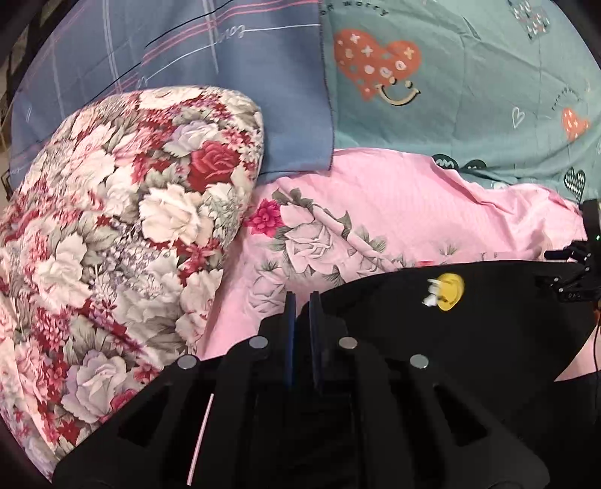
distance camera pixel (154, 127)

The camera is 22.4cm from pixel (154, 127).

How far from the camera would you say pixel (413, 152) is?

About 41.0cm.

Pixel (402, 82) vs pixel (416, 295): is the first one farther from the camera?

Yes

